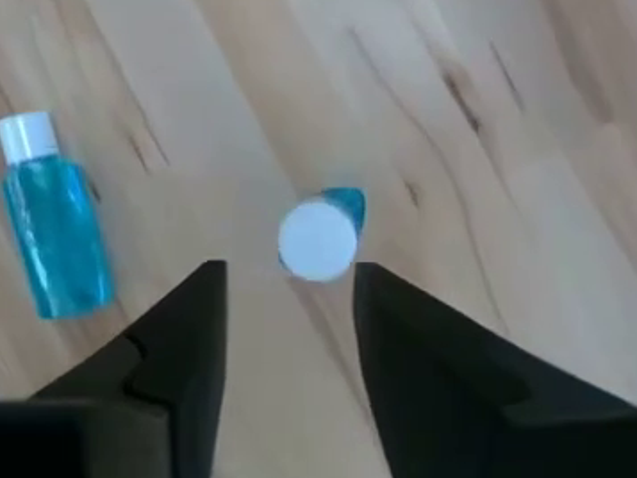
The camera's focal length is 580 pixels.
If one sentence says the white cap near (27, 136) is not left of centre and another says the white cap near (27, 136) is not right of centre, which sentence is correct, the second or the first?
the second
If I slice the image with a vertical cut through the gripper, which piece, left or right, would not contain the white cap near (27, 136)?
right
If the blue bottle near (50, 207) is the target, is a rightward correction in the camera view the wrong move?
yes
